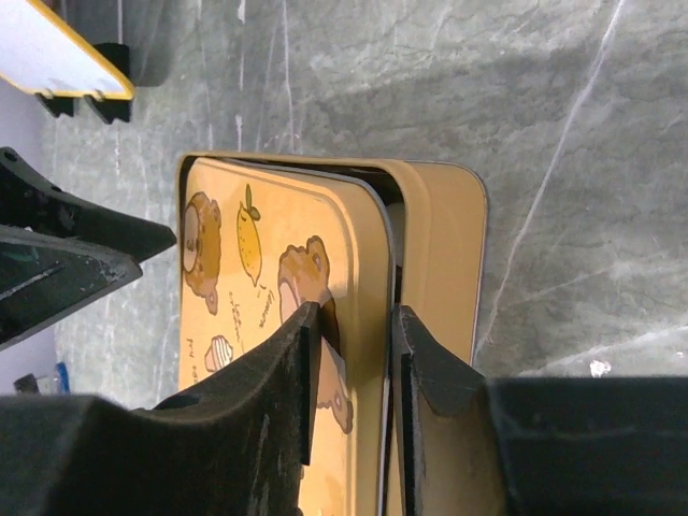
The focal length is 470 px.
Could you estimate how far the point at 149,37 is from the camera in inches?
16.54

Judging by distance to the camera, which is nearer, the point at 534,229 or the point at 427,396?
the point at 427,396

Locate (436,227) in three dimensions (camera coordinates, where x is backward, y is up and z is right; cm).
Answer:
(-17.2, 1.1, 3.5)

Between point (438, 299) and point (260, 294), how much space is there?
0.073m

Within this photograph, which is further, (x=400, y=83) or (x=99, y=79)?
(x=99, y=79)

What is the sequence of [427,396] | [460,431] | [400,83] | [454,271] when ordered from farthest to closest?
[400,83] → [454,271] → [427,396] → [460,431]

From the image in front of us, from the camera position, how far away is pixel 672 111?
0.502 feet

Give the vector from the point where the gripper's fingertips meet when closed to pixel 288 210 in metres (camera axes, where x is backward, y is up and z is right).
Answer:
(-0.016, 0.035, -0.024)

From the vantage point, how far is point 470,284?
19.5 cm

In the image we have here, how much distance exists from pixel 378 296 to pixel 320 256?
0.076ft

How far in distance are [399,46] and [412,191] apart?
0.107 metres

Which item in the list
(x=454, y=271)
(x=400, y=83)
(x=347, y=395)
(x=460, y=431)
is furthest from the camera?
(x=400, y=83)

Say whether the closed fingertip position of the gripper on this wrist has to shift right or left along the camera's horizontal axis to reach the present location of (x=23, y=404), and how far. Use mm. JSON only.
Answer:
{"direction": "left", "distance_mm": 28}

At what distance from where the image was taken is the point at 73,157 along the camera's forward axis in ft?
1.963

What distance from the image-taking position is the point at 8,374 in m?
0.729

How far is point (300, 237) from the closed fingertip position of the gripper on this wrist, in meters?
0.034

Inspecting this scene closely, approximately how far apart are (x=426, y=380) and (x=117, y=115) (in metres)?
0.467

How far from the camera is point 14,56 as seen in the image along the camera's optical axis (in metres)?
0.484

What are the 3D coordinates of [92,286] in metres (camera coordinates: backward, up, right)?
(-0.252, -0.015, -0.131)

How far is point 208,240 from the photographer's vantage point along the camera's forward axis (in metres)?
0.249

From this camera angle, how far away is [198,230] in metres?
0.260

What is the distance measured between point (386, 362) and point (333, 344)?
0.017 m

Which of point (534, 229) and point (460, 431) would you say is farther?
point (534, 229)

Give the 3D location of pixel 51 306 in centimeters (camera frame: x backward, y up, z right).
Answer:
(-25.3, -2.6, -15.2)

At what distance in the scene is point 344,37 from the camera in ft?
0.844

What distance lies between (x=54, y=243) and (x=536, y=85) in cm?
24.0

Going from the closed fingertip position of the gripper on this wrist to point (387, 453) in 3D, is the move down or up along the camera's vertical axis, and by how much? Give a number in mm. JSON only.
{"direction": "down", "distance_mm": 45}
